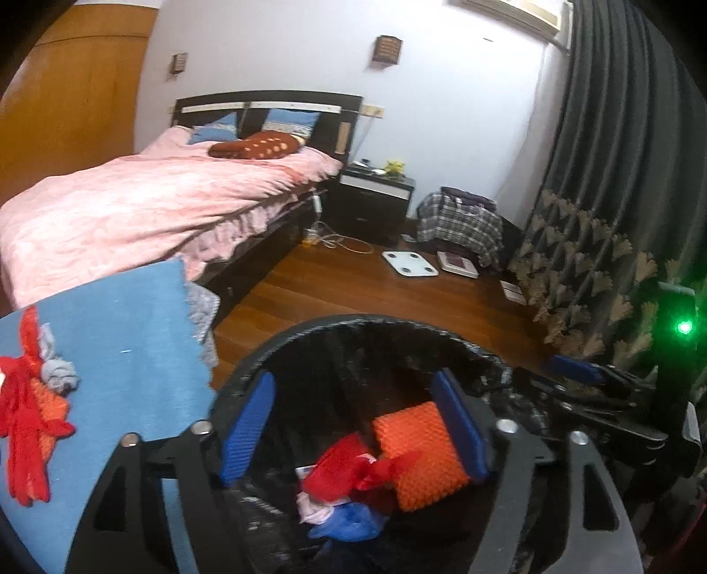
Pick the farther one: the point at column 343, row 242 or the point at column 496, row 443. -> the point at column 343, row 242
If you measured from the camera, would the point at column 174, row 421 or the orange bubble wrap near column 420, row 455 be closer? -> the point at column 174, row 421
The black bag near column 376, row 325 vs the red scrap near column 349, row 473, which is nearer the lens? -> the red scrap
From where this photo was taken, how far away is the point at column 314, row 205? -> 153.5 centimeters
